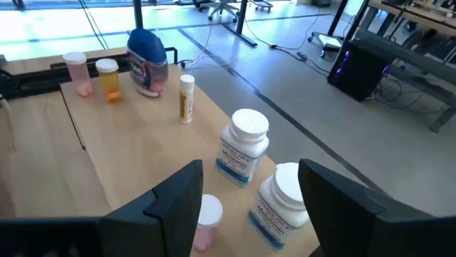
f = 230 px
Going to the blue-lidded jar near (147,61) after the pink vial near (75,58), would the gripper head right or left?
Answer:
Right
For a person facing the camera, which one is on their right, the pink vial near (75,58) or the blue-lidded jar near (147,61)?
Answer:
The pink vial
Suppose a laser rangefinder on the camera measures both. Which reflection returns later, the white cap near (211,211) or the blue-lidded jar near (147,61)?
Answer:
The blue-lidded jar
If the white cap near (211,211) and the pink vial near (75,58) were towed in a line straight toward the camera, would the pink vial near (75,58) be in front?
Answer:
No
